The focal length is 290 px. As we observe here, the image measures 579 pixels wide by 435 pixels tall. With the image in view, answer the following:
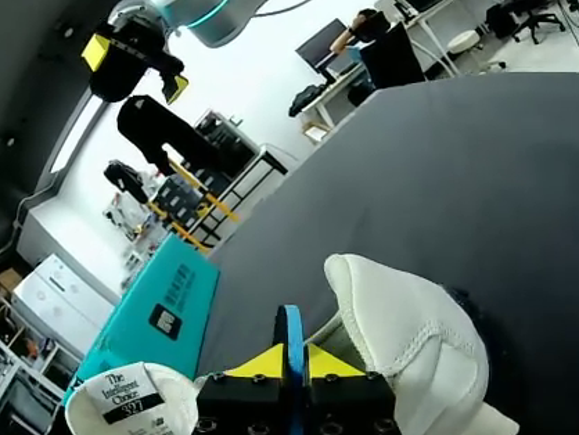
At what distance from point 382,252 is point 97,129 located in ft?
12.234

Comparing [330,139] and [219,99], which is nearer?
[330,139]

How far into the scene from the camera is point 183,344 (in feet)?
1.421

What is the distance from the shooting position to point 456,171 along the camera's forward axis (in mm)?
276

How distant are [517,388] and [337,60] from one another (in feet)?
9.983

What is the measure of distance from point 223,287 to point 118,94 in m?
0.429

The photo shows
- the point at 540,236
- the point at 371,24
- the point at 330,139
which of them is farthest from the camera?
the point at 371,24

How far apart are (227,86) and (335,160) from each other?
8.748 feet

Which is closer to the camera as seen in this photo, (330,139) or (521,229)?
(521,229)

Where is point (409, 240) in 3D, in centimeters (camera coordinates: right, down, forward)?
(11.5, 2.1, 26.4)

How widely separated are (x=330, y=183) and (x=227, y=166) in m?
2.269

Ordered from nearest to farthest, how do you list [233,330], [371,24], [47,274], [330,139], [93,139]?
[233,330] → [330,139] → [371,24] → [47,274] → [93,139]

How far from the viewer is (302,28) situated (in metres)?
2.677

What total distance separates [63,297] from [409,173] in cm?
336.4

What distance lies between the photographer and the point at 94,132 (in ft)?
9.485

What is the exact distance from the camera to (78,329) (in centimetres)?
224.6

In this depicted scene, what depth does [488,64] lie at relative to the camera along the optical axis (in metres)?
1.913

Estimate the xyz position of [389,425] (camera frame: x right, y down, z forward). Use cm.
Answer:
(2.6, 5.4, 5.9)

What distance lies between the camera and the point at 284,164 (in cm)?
319.0

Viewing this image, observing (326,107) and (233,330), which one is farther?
(326,107)

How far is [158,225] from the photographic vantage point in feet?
10.586

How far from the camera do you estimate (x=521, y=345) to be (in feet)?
0.374

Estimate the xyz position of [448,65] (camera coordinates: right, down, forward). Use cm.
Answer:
(164.5, -162.8, 245.5)
